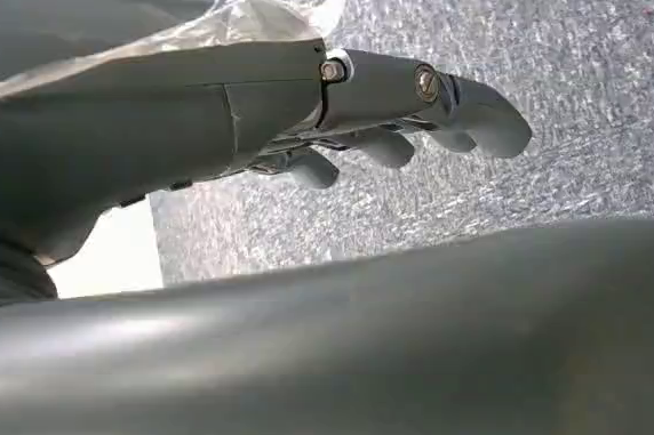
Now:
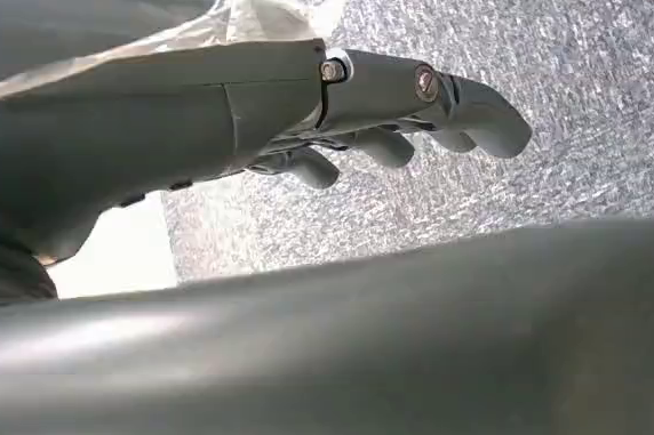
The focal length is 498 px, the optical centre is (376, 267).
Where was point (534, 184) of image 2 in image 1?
[521, 188]
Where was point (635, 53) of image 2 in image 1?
[627, 66]
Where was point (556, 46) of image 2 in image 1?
[550, 53]
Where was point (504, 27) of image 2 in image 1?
[500, 30]
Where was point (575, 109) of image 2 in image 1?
[566, 117]
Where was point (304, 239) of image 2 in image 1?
[290, 226]
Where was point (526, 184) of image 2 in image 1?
[513, 188]
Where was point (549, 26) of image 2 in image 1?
[545, 33]
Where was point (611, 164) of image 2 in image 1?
[597, 175]
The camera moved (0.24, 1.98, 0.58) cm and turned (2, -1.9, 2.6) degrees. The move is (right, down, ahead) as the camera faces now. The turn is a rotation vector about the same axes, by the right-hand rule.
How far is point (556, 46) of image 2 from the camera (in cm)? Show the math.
Match in image 1: (550, 53)
Lens distortion: small
Without the rotation = (550, 53) rotated by (-2, 1.9, -2.6) degrees = (557, 63)
Shift in y = 63 − 46 = 17 px
Pixels from centre = 63 − 267 = -204 px
Depth = (focal length × move down − pixels from centre × move ahead) ÷ shift = (498 × 1.98 − (-204) × 0.58) ÷ 17 = (986.04 − (-118.32)) ÷ 17 = 1104.36 ÷ 17 = 65.0 cm
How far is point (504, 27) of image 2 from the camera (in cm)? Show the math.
Match in image 1: (500, 30)
Lens distortion: small
Without the rotation = (500, 30) rotated by (-2, 1.9, -2.6) degrees = (505, 43)
Shift in y = 43 − 27 = 16 px
Pixels from centre = 43 − 267 = -224 px
Depth = (focal length × move down − pixels from centre × move ahead) ÷ shift = (498 × 1.98 − (-224) × 0.58) ÷ 16 = (986.04 − (-129.92)) ÷ 16 = 1115.96 ÷ 16 = 69.7 cm
